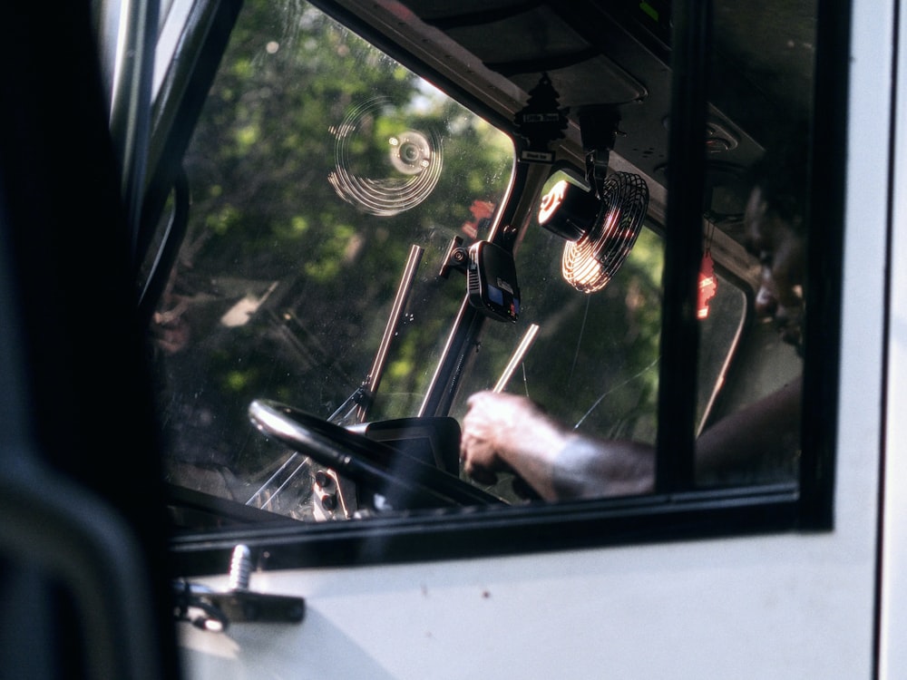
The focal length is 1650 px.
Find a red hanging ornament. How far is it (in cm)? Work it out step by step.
Position in the image: (707, 285)
Opposite edges: (703, 318), (708, 250)
Apparent span = √((708 - 703)² + (318 - 250)²) = 68 px
Actual span ≈ 11.1 cm
Distance from the camera = focal length · actual span / apparent span = 1650 · 11.1 / 68 = 269.3 cm
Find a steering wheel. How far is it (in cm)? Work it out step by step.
Position in the image: (365, 459)
Opposite edges: (248, 410), (502, 502)
Apparent span = √((502 - 248)² + (502 - 410)²) = 270 px
Actual span ≈ 43.9 cm
Distance from the camera = focal length · actual span / apparent span = 1650 · 43.9 / 270 = 268.3 cm
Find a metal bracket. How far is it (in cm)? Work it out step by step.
Position in the image: (234, 600)
Opposite edges: (176, 599), (305, 602)
Apparent span = √((305 - 176)² + (602 - 599)²) = 129 px
Actual span ≈ 18.1 cm
Distance from the camera = focal length · actual span / apparent span = 1650 · 18.1 / 129 = 231.5 cm
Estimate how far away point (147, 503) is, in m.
2.072
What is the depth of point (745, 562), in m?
2.163
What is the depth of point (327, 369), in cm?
333.0
